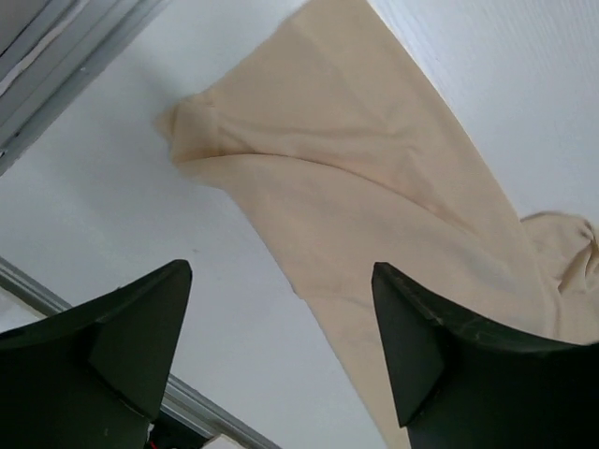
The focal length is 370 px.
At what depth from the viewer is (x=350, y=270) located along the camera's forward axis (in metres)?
0.37

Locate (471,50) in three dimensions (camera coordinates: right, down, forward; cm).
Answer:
(14.4, -14.3, 29.4)

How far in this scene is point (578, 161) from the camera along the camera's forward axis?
13.63 inches

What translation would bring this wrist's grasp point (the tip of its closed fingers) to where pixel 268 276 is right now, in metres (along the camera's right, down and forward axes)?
(-0.019, 0.031, 0.218)

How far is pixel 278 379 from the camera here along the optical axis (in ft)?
1.42

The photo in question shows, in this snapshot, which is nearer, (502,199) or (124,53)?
(124,53)

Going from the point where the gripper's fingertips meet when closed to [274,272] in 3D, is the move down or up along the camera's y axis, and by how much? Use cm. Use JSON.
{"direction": "down", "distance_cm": 2.8}

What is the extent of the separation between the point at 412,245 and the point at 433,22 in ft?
0.64

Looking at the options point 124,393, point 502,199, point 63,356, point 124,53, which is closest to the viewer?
point 63,356

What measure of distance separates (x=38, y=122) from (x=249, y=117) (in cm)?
16.5

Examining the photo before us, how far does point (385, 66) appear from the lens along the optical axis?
292 millimetres

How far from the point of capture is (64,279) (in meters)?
0.35

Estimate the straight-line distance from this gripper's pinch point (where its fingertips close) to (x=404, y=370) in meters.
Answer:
0.06

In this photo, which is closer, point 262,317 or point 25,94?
point 25,94

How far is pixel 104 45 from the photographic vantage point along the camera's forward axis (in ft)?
0.88

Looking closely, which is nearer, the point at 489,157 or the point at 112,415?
the point at 112,415

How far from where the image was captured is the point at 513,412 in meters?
0.06

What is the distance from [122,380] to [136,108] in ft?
0.82

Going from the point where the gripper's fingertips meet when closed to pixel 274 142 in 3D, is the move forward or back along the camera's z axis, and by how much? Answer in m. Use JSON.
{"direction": "forward", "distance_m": 0.161}

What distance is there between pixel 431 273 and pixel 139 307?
0.34 meters

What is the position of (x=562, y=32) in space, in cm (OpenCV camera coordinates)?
(21.9, -15.8, 29.4)

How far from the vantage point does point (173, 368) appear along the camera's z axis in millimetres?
409

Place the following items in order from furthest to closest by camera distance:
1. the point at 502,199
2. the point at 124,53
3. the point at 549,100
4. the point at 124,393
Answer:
the point at 502,199 > the point at 549,100 > the point at 124,53 > the point at 124,393

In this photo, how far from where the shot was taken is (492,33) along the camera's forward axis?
0.29 metres

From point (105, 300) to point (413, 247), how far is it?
12.45 inches

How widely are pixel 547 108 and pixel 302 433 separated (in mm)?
461

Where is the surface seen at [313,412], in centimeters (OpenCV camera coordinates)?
(2.6, 23.4, 46.4)
